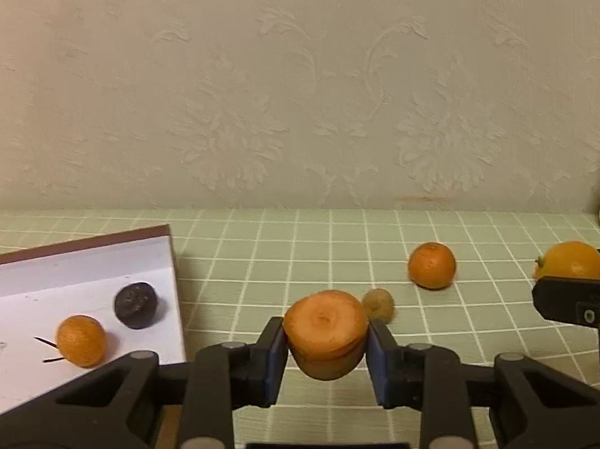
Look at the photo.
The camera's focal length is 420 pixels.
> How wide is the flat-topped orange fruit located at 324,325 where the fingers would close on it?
Approximately 0.028 meters.
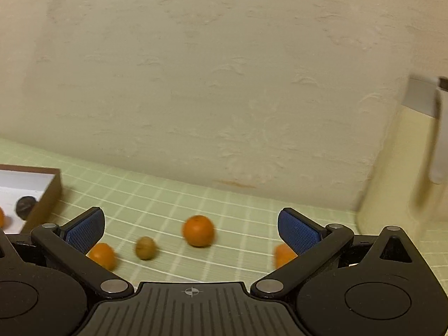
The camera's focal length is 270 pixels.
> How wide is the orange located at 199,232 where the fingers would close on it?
Approximately 0.041 meters.
